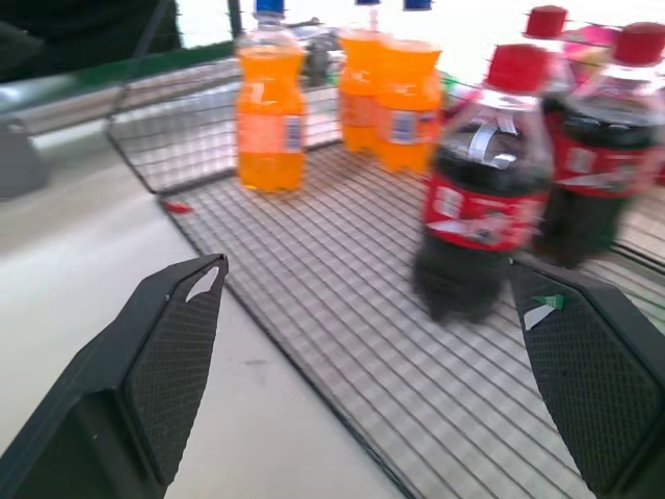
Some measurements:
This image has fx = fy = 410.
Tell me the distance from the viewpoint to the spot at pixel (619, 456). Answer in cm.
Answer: Roughly 6.4 centimetres.
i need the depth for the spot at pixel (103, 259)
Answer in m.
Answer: The spot at pixel (103, 259) sits about 0.308 metres away.
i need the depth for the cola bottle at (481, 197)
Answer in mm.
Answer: 206 millimetres.
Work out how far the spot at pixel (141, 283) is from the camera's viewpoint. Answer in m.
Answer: The spot at pixel (141, 283) sits about 0.074 metres away.
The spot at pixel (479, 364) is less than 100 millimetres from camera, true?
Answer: nope
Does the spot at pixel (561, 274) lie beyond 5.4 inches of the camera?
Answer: nope
